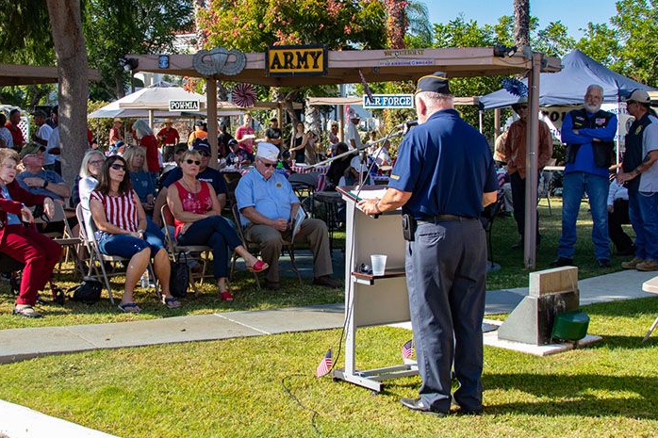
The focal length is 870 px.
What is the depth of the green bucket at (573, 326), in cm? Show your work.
Edge pixels: (552, 326), (588, 326)
Real size ≈ 26.9 cm
Size in pixels = 588 − 552 = 36 px
Depth = focal length × real size / size in pixels = 870 × 26.9 / 36 = 650.1 cm
